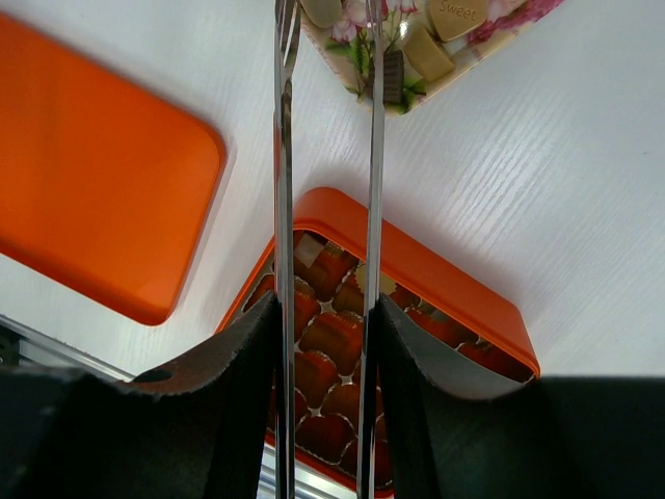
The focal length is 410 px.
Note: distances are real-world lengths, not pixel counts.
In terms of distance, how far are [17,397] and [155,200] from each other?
0.939 feet

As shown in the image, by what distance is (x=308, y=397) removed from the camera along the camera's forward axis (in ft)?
0.97

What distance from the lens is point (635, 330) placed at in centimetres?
27.5

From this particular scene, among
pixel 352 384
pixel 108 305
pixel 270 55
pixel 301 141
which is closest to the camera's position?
pixel 270 55

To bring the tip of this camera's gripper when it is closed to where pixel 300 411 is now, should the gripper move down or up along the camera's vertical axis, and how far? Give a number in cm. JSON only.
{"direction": "down", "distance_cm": 10.4}

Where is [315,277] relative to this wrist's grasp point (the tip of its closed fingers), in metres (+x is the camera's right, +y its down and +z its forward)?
(-0.009, -0.001, 0.103)

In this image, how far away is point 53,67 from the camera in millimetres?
260

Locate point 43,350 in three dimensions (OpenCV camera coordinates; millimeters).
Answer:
(-290, 102, 402)

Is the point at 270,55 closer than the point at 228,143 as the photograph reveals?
Yes

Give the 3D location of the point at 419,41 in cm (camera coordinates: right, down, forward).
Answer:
(4.3, -10.5, 20.5)

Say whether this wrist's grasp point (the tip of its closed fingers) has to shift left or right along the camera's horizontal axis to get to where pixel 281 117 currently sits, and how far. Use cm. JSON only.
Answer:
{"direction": "left", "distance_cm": 3.0}

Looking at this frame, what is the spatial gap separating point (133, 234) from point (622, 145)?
0.33 m

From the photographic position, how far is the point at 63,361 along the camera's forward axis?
404mm

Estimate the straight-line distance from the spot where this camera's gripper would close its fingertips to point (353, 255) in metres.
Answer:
0.07

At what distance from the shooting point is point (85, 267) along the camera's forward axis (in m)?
0.34

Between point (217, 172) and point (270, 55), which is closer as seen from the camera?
point (270, 55)

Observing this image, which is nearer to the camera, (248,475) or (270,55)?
(248,475)

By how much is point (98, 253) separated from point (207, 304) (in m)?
0.10

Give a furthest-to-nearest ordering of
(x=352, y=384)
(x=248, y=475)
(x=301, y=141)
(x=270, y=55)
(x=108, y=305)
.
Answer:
(x=108, y=305)
(x=352, y=384)
(x=301, y=141)
(x=270, y=55)
(x=248, y=475)

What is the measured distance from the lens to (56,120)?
0.912 ft

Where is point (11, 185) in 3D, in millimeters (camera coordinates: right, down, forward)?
(-249, -49, 311)

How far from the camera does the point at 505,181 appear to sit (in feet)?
0.80

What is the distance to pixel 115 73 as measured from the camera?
256 mm

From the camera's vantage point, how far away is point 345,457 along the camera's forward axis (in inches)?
12.61

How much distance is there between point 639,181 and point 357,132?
0.539 ft

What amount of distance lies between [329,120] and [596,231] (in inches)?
6.99

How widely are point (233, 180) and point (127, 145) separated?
0.255ft
